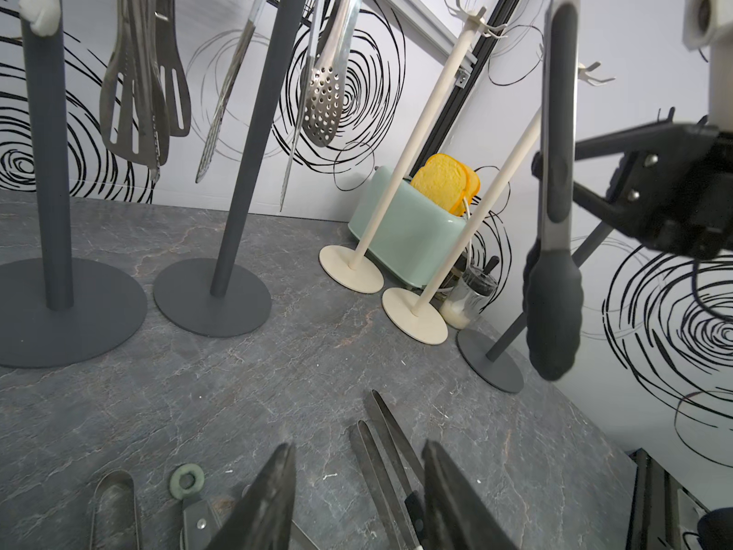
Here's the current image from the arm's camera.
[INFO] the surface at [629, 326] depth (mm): 595
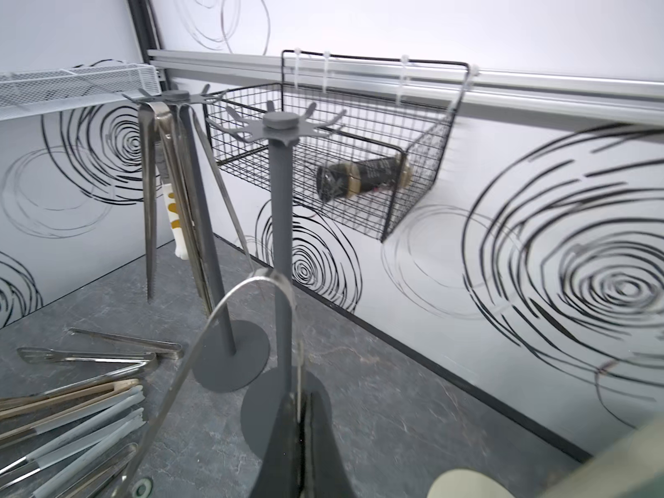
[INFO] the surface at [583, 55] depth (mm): 284
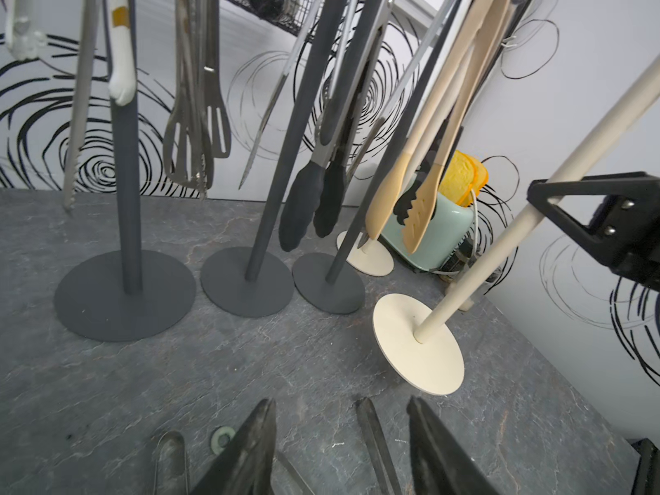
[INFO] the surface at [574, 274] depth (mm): 581
